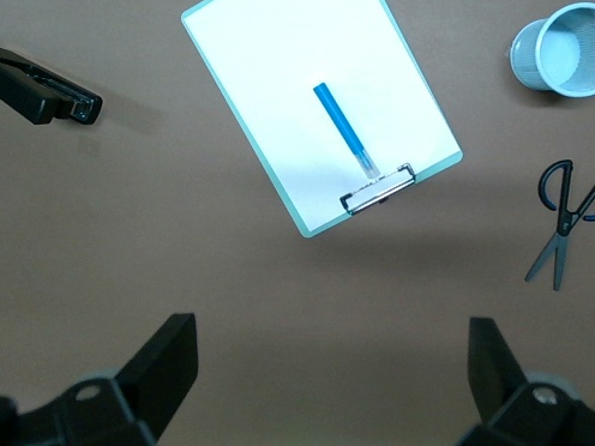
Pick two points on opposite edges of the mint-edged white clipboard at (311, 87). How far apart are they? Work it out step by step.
Actual size ~ 21.9 cm
Edge pixels: (241, 124), (404, 39)
Size in pixels = sqrt((404 - 241)**2 + (124 - 39)**2) = 184 px
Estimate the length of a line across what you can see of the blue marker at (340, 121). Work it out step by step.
Actual size ~ 12.8 cm
Edge pixels: (318, 86), (375, 177)
Size in pixels = sqrt((375 - 318)**2 + (177 - 86)**2) = 107 px
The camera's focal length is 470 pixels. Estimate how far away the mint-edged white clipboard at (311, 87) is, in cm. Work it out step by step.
Distance from the camera = focal length * actual size / size in pixels = 470 * 21.9 / 184 = 55.9 cm
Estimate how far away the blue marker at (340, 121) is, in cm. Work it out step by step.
Distance from the camera = focal length * actual size / size in pixels = 470 * 12.8 / 107 = 56.2 cm
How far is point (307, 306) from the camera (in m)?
0.594
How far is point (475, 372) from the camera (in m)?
0.139
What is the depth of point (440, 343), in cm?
59.4
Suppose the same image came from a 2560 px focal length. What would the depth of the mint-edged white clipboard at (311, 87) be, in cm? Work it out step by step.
Distance from the camera = focal length * actual size / size in pixels = 2560 * 21.9 / 184 = 304.7 cm
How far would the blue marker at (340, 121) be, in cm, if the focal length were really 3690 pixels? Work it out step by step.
Distance from the camera = focal length * actual size / size in pixels = 3690 * 12.8 / 107 = 441.4 cm
